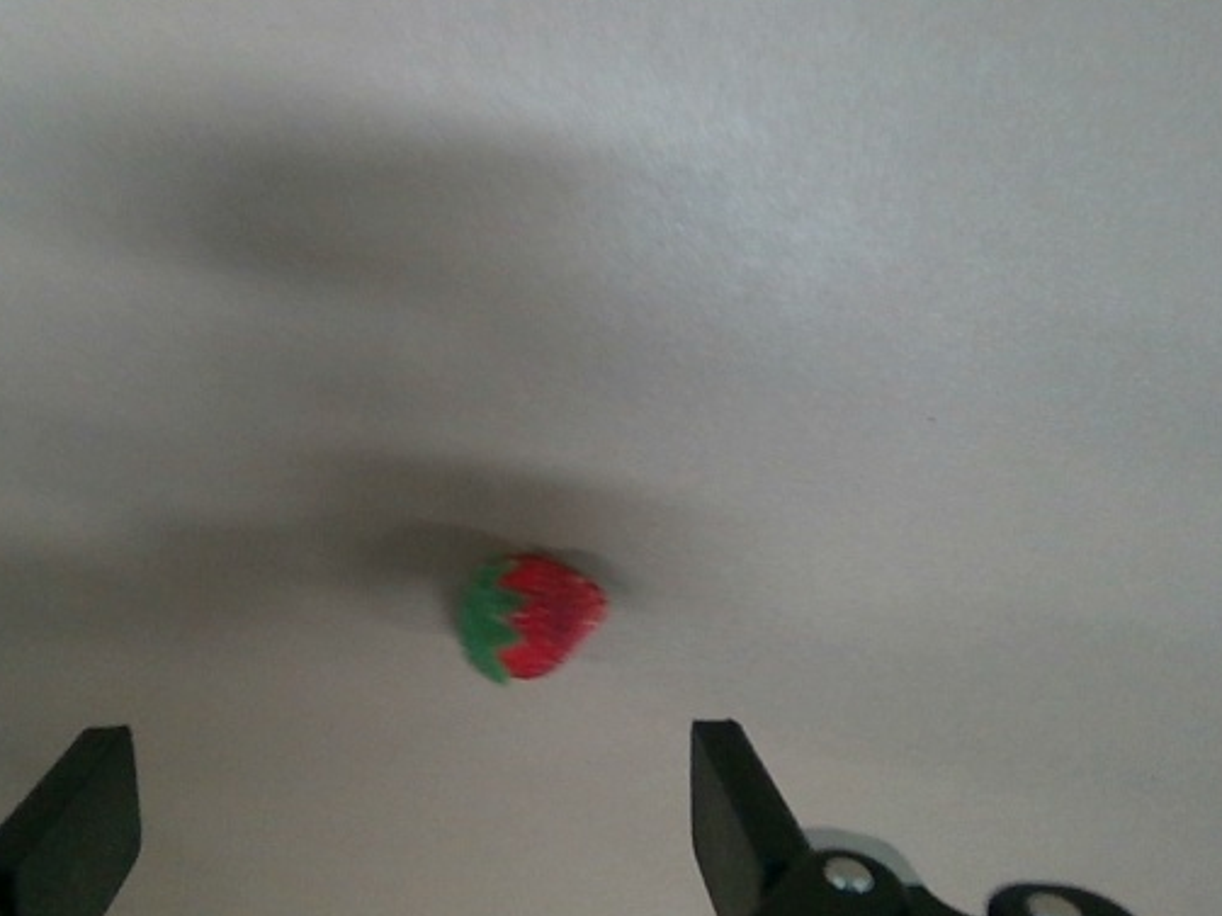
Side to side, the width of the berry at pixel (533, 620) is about 3 centimetres.
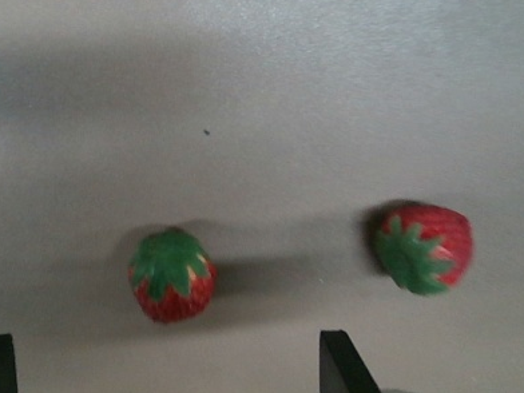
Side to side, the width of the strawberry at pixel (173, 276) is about 3 centimetres.
